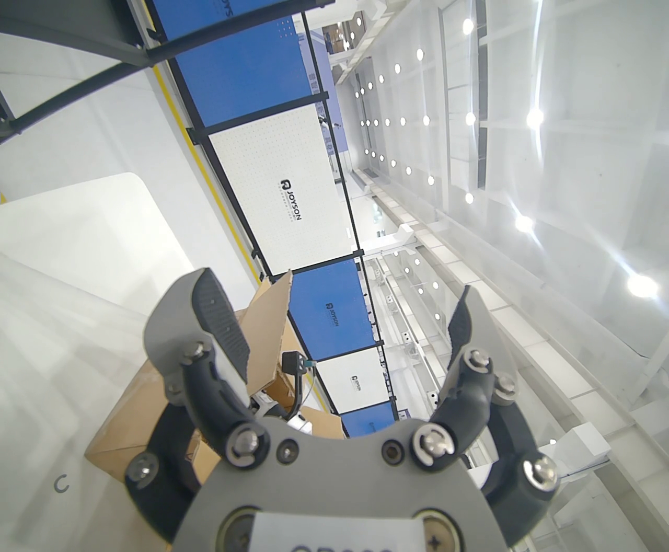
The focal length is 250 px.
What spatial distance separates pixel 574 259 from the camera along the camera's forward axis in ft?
21.884

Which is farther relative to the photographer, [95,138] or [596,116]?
[596,116]

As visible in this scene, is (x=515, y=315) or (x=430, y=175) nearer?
(x=515, y=315)

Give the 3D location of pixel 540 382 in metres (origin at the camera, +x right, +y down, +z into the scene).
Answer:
(5.972, 3.202, 7.185)

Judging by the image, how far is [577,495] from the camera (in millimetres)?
6011

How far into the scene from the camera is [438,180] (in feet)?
34.493

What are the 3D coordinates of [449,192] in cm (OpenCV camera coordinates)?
(443.2, -343.5, 1020.8)

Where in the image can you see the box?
(269,318)

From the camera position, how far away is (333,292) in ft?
9.861

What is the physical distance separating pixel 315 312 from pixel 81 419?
9.440 ft

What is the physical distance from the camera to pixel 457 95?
27.766ft

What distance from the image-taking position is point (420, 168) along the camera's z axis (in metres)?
11.200

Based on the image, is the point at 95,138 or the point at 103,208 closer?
the point at 103,208

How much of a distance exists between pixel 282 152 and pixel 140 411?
7.403ft

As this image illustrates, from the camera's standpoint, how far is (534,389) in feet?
23.975

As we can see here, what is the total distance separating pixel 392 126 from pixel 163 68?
40.351 feet

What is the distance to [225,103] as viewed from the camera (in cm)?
191.8

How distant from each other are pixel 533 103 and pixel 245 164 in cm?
820.0
